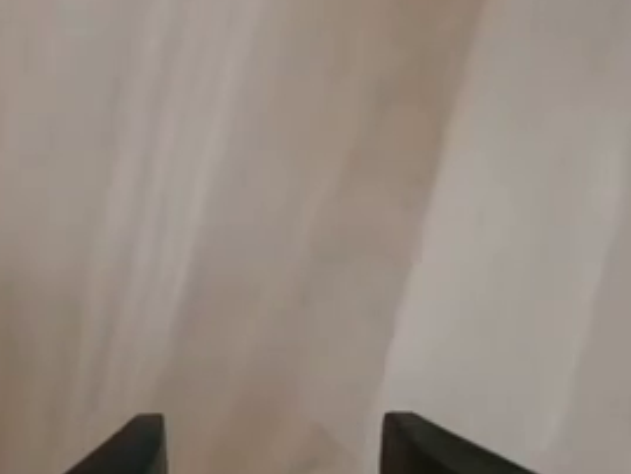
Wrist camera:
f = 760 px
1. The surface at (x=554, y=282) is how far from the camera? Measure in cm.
~18 cm
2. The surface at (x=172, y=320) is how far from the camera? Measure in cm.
~15 cm
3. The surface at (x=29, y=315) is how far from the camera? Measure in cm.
~14 cm
